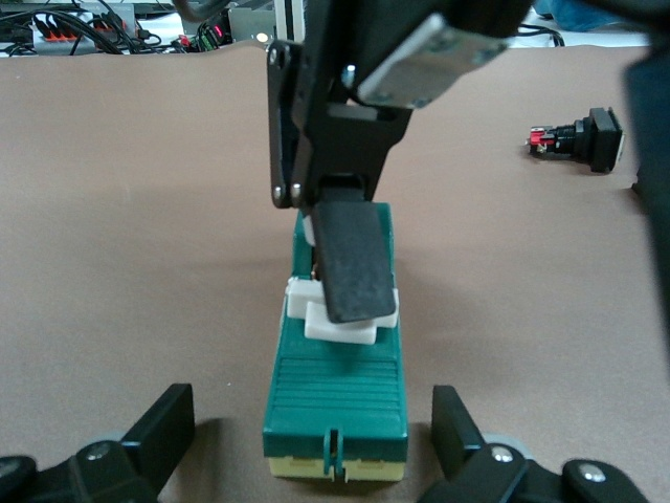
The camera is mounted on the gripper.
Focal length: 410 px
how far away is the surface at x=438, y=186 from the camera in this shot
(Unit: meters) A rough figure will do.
0.29m
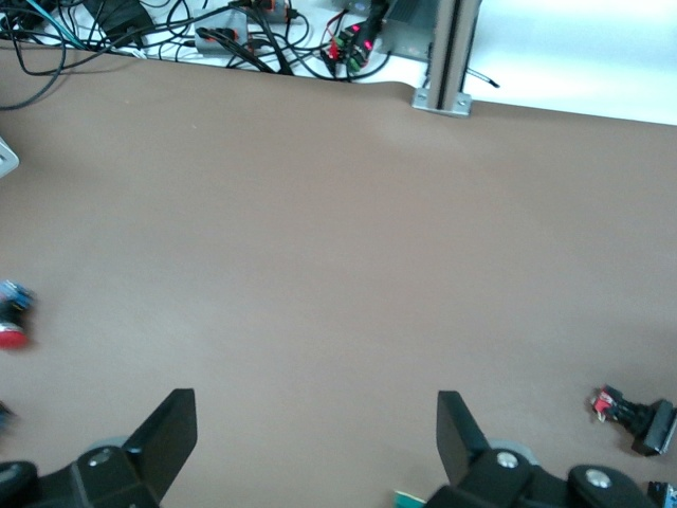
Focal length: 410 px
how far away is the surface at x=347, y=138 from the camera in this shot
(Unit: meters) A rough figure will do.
0.58m
